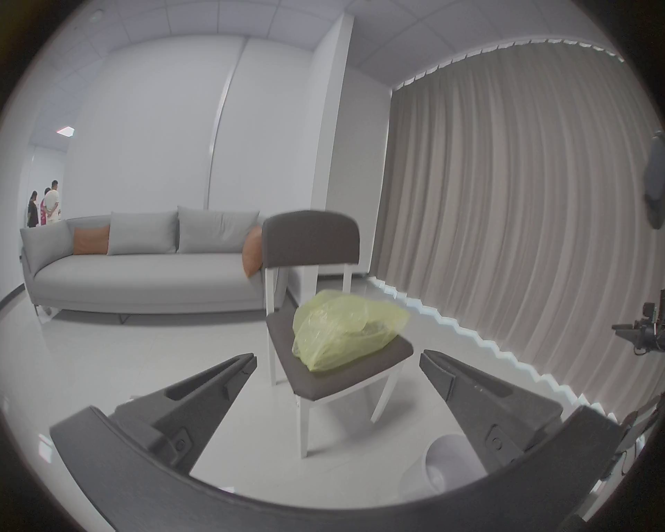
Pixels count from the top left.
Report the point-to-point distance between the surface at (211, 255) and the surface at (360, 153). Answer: roughly 6.5 ft
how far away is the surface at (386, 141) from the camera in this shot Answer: roughly 6.9 ft
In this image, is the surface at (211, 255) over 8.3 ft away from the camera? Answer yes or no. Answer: no
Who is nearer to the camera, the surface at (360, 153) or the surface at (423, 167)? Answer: the surface at (423, 167)
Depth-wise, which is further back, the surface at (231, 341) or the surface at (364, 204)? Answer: the surface at (364, 204)
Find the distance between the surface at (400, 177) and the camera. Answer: roughly 6.5 ft
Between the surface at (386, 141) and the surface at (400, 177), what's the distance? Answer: roughly 2.1 ft
